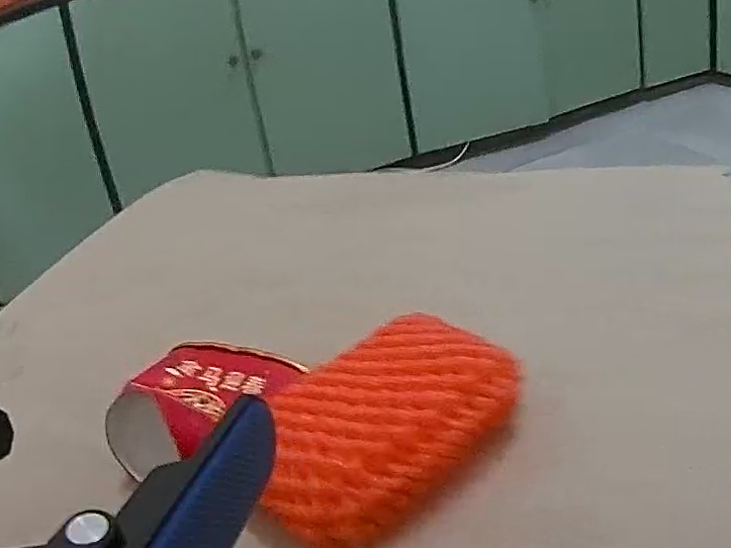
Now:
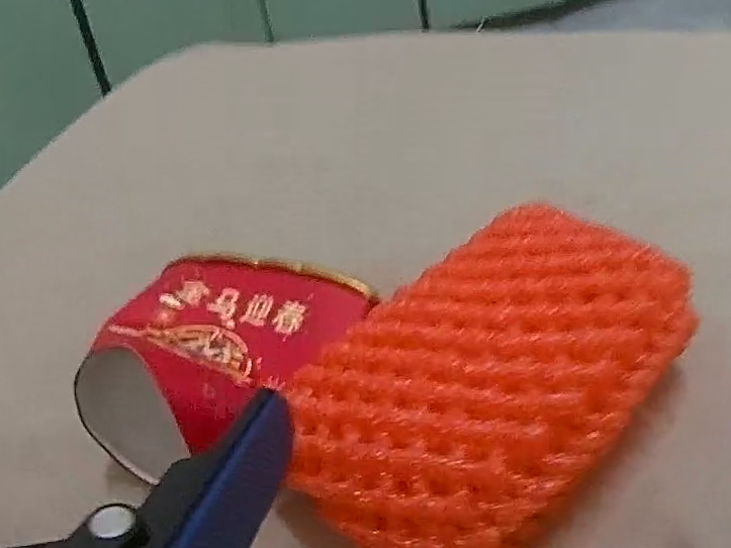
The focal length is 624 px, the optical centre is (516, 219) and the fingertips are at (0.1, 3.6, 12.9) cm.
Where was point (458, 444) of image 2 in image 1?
[337, 454]
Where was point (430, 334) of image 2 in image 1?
[330, 392]
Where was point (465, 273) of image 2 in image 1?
[358, 356]
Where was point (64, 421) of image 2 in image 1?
[93, 445]
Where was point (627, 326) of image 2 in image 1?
[455, 390]
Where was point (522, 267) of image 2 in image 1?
[394, 352]
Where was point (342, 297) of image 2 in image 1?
[287, 372]
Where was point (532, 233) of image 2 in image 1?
[406, 331]
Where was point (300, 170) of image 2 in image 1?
[271, 285]
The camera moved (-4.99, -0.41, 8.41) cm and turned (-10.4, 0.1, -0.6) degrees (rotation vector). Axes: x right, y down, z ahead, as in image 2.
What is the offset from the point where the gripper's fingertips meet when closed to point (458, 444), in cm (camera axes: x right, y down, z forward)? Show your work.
In image 1: (337, 454)
Lens distortion: too large to triangulate
Depth by eye ≈ 12.1 cm
Right of the camera ≈ -1.2 cm
Down from the camera ≈ 4.6 cm
Offset = (right, down, depth) - fingertips = (-1.2, 4.6, 12.1) - (0.1, 3.6, 12.9) = (-1.3, 1.0, -0.8) cm
Between the fingers? yes
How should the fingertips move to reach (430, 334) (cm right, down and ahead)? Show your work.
In image 1: (330, 392)
Lens distortion: too large to triangulate
Depth by eye ≈ 14.3 cm
Right of the camera = (x - centre x) * depth / focal length = (430 - 516) * 14.3 / 624 = -2.0 cm
Down from the camera = (y - centre y) * depth / focal length = (334 - 219) * 14.3 / 624 = 2.6 cm
Offset = (right, down, depth) - fingertips = (-2.0, 2.6, 14.3) - (0.1, 3.6, 12.9) = (-2.1, -1.0, 1.4) cm
Between the fingers? no
